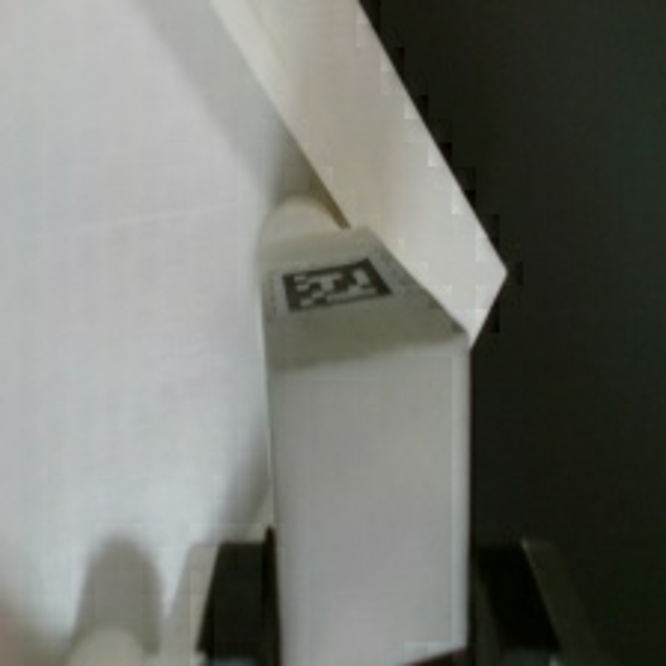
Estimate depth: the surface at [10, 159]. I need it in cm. The surface at [10, 159] sits about 14.3 cm away.
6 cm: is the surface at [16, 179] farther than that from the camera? Yes
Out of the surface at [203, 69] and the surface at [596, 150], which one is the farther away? The surface at [596, 150].
